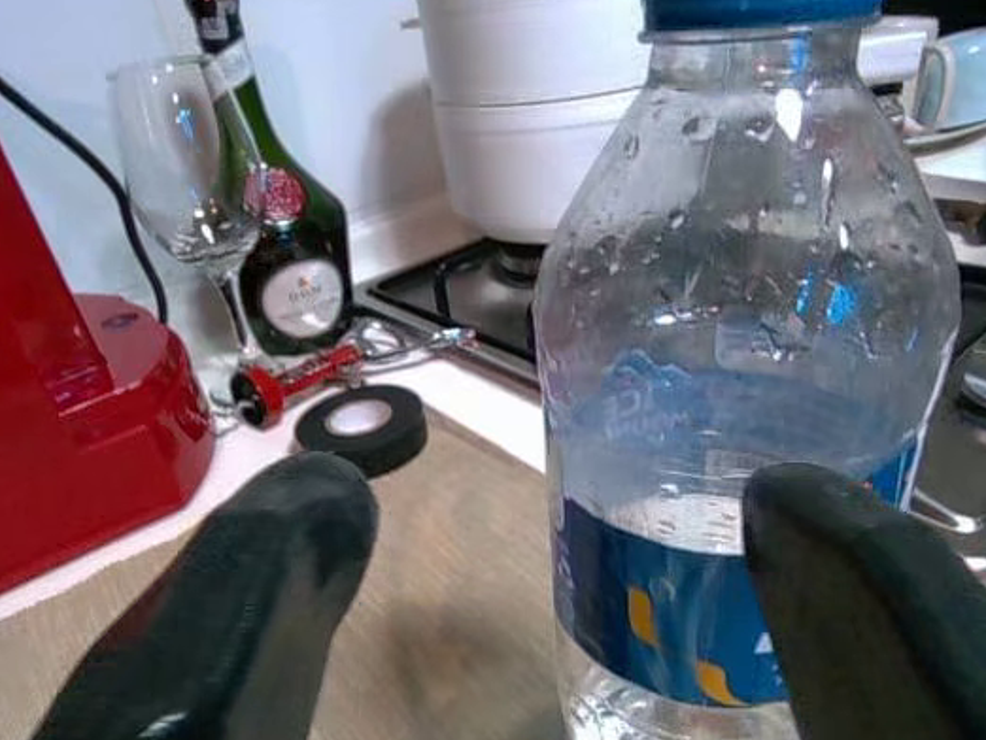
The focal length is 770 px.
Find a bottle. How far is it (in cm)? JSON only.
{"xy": [745, 442], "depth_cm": 10.7}
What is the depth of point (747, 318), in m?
0.102
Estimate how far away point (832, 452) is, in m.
0.108
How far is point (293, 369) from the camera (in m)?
0.481
